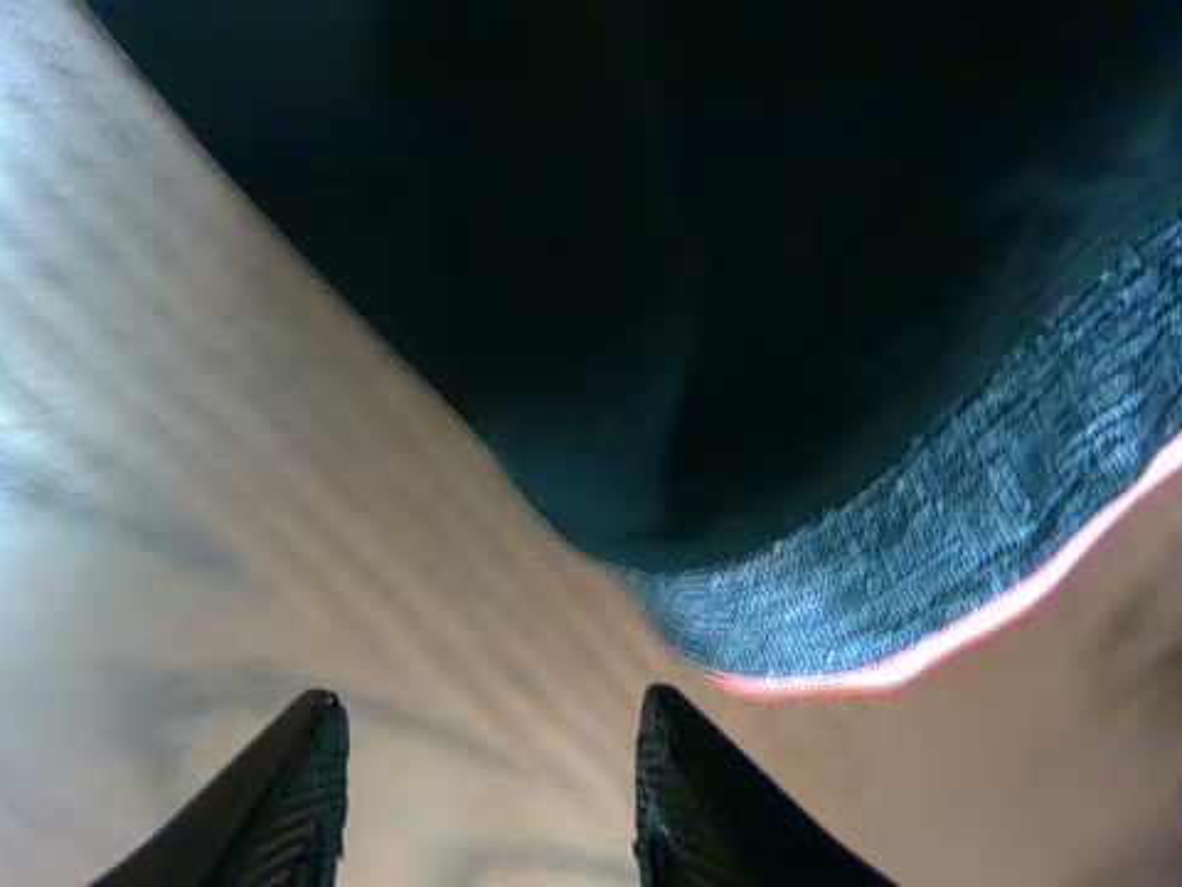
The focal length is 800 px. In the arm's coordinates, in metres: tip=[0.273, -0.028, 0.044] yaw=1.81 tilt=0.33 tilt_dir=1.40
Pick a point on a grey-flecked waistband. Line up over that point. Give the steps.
Grey-flecked waistband: pixel (1010, 496)
Spot straight below the gripper: (375, 467)
Error right in the picture: about 0.088 m
Error up in the picture: about 0.009 m (measured parallel to the ground, though from here the point appears below the landing spot)
Picture right, in the arm's axes = (cos(yaw), sin(yaw)) = (cos(1.81), sin(1.81)) = (-0.237, 0.972)
Picture up, in the arm's axes = (-sin(yaw), cos(yaw)) = (-0.972, -0.237)
Move = error right * picture right + error up * picture up = 0.088 * (-0.237, 0.972) + 0.009 * (-0.972, -0.237) = (-0.030, 0.083) m
New position = tip + move = (0.273, -0.028) + (-0.030, 0.083) = (0.243, 0.055) m
Distance to move = sqrt((-0.030)^2 + 0.083^2) = 0.088 m
Lined up before the move (within 0.02 m)? 0.088 >= 0.02, so no
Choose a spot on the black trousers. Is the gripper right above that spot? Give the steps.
Black trousers: pixel (666, 247)
Spot straight below the gripper: (375, 467)
Error right in the picture: about 0.047 m
Error up in the picture: about 0.038 m
Picture right, in the arm's axes = (cos(yaw), sin(yaw)) = (cos(1.81), sin(1.81)) = (-0.237, 0.972)
Picture up, in the arm's axes = (-sin(yaw), cos(yaw)) = (-0.972, -0.237)
Move = error right * picture right + error up * picture up = 0.047 * (-0.237, 0.972) + 0.038 * (-0.972, -0.237) = (-0.048, 0.037) m
New position = tip + move = (0.273, -0.028) + (-0.048, 0.037) = (0.225, 0.009) m
Distance to move = sqrt((-0.048)^2 + 0.037^2) = 0.061 m
Lined up (within 0.02 m)? 0.061 >= 0.02, so no
